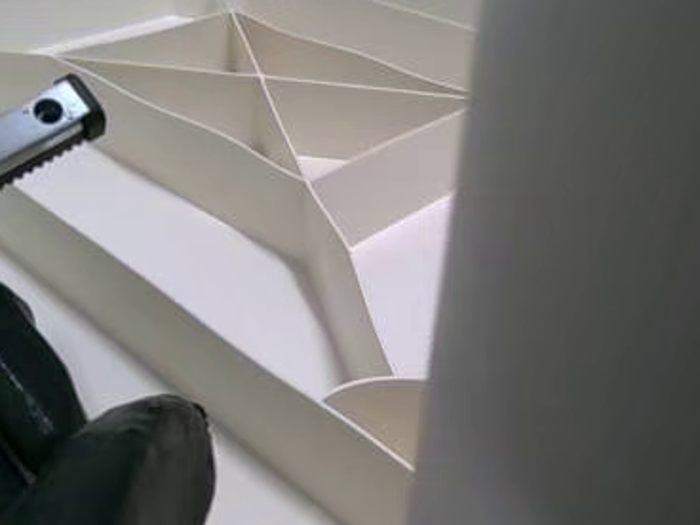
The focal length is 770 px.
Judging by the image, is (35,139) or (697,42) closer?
(697,42)

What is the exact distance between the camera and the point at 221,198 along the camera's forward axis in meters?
0.29

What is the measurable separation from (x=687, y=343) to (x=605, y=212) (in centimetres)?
1.2

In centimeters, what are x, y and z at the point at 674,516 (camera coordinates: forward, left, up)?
(6.5, -2.8, -2.2)

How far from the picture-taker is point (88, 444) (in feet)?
0.26

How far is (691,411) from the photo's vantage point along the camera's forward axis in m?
0.06

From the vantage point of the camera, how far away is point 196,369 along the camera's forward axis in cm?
20.8

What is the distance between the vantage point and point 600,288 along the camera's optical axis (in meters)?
0.06

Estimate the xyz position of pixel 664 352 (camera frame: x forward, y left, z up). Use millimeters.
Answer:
(61, -25, -7)

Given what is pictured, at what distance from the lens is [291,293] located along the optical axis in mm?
262

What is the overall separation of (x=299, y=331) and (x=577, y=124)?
0.19 metres

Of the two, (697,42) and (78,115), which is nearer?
(697,42)

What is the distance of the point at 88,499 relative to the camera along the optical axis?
6.9 cm

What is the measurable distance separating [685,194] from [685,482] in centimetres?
2.5

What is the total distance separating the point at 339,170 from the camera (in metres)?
0.27

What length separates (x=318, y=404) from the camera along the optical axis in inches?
7.13

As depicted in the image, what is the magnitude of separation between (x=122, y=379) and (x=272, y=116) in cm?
14.8

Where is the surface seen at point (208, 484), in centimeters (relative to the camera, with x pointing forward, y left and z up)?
(9.0, 1.7, -2.7)

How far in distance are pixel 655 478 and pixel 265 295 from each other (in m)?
0.20

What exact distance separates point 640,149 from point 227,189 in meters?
0.24
